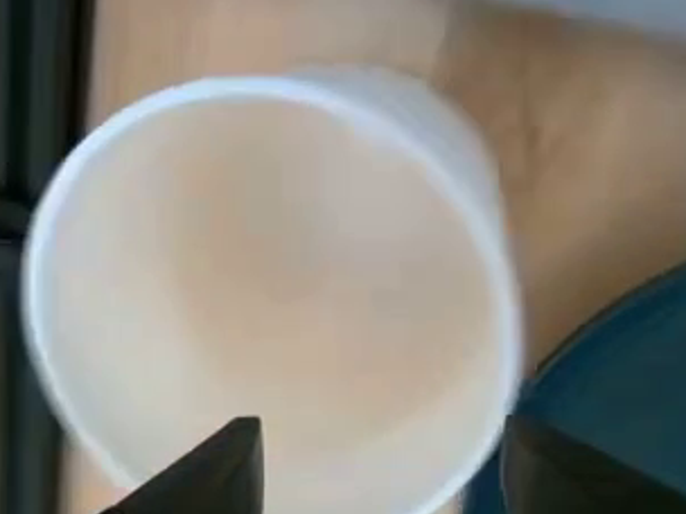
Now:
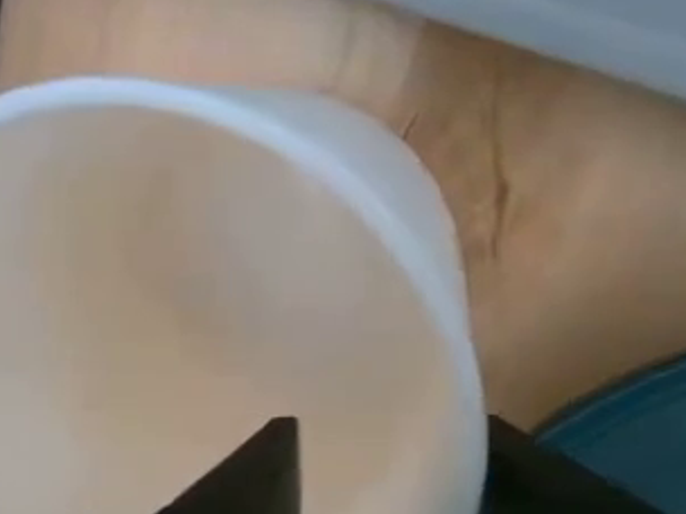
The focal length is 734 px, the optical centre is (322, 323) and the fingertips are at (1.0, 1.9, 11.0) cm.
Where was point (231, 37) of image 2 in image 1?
[289, 23]
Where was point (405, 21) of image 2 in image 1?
out of view
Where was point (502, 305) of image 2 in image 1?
[538, 231]
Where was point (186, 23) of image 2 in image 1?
[250, 16]
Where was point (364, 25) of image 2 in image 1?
[402, 4]
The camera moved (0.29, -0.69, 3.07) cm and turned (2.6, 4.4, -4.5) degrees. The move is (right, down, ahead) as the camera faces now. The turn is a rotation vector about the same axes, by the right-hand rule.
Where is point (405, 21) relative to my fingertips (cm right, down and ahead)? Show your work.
In image 1: out of view, so can't triangulate
Depth by eye ≈ 15.4 cm
Right of the camera = (x - centre x) × depth / focal length = (405 - 322) × 15.4 / 734 = 1.7 cm
Down from the camera = (y - centre y) × depth / focal length = (21 - 323) × 15.4 / 734 = -6.3 cm
From the fingertips = (right, down, depth) - fingertips = (1.7, -6.3, 15.4) - (1.0, 1.9, 11.0) = (0.7, -8.2, 4.4) cm
Would the fingertips close on that exact spot? no
